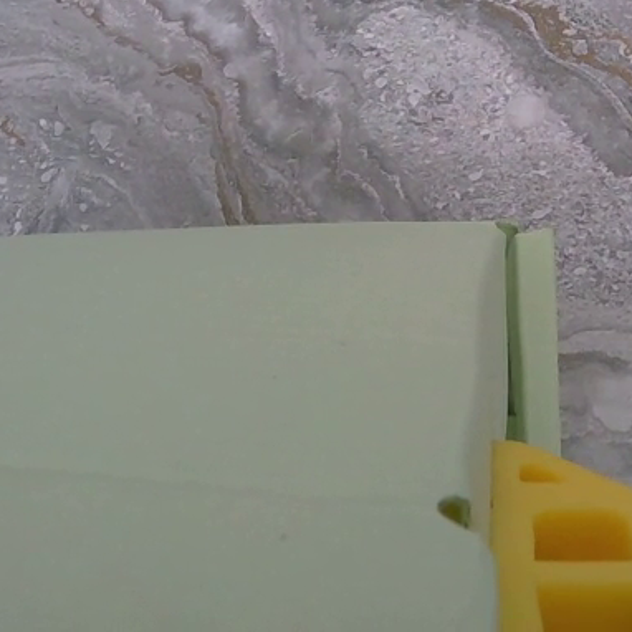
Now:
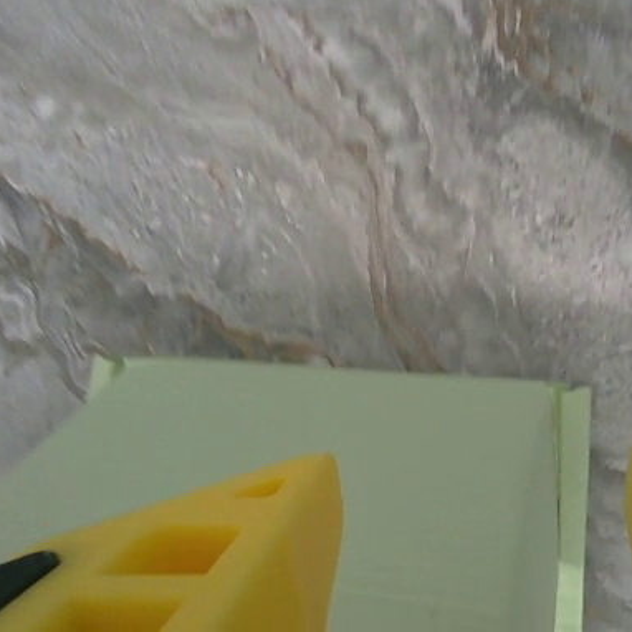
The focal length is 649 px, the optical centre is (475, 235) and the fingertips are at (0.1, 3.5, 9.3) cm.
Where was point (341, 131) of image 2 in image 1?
[168, 56]
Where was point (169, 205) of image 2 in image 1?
out of view
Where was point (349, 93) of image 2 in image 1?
[173, 16]
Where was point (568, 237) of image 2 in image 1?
[450, 113]
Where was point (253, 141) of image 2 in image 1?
[59, 86]
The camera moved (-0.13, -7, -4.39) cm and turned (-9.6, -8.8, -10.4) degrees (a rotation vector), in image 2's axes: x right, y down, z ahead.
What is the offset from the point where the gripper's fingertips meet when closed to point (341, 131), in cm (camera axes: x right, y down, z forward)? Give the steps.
Same point in image 1: (168, 56)
Lens distortion: small
Without the rotation = (168, 56) rotated by (9.6, 8.8, 10.4) degrees = (313, -99)
Disparity in y = -99 - 131 = -230 px
Pixels from centre = -99 - 235 = -334 px
Depth = (focal length · move down - pixels from centre · move ahead) / disparity = (649 · (-7) - (-334) · (-4.39)) / (-230) = (-4543 - 1466.26) / (-230) = -6009.26 / (-230) = 26.1 cm
Right of the camera = (x - centre x) · depth / focal length = (341 - 475) · 26.1 / 649 = -5.4 cm
Down from the camera = (y - centre y) · depth / focal length = (131 - 235) · 26.1 / 649 = -4.2 cm
Offset = (right, down, depth) - fingertips = (-5.4, -4.2, 26.1) - (0.1, 3.5, 9.3) = (-5.5, -7.7, 16.8) cm
Would closing now pinch that exact spot? no
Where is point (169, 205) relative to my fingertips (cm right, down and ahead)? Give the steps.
Same point in image 1: out of view, so can't triangulate
Estimated depth ≈ 26.6 cm
Right of the camera = (x - centre x) · depth / focal length = (169 - 475) · 26.6 / 649 = -12.5 cm
Down from the camera = (y - centre y) · depth / focal length = (205 - 235) · 26.6 / 649 = -1.2 cm
Offset = (right, down, depth) - fingertips = (-12.5, -1.2, 26.6) - (0.1, 3.5, 9.3) = (-12.6, -4.7, 17.3) cm
Would closing now pinch that exact spot? no
